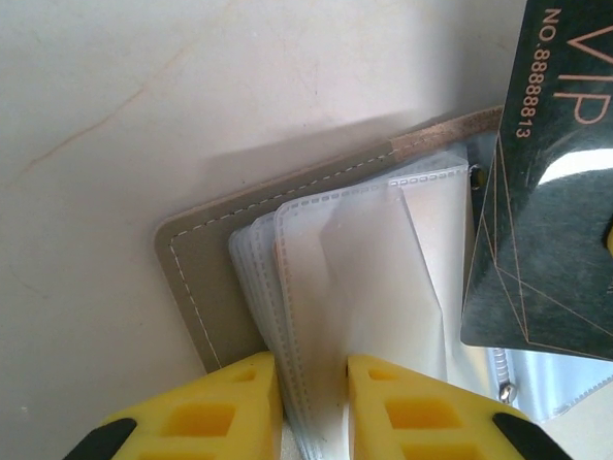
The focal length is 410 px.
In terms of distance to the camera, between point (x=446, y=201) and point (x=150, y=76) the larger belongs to point (x=446, y=201).
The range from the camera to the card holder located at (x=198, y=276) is 9 cm.
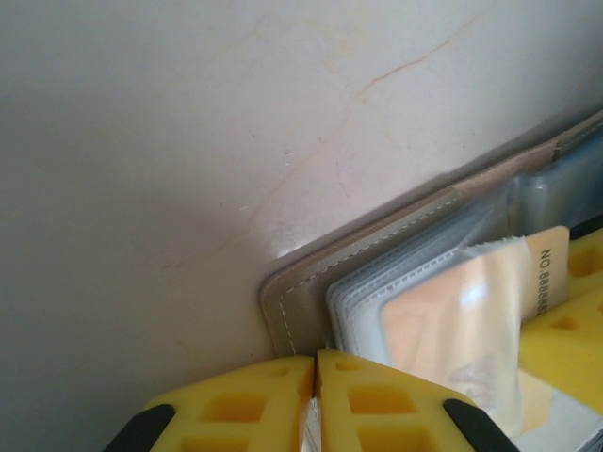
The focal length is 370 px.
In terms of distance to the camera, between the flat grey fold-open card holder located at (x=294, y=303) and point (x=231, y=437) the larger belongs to the flat grey fold-open card holder located at (x=294, y=303).
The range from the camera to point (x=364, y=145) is 8 cm.
